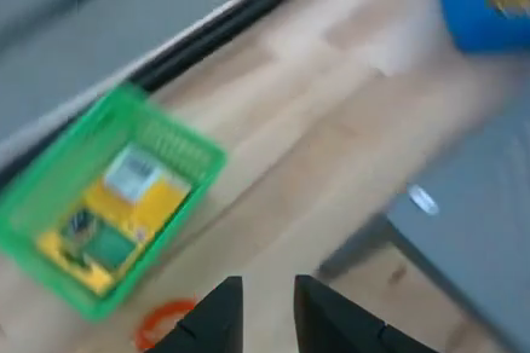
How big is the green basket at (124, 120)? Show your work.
Physical size: about 14.9 cm
Edge pixels: (36, 280), (165, 116)
Size in the image = sqrt((165 - 36)^2 + (280 - 116)^2) = 209 px
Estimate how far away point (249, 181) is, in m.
0.347
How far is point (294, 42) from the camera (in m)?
0.403
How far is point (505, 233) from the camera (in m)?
0.191
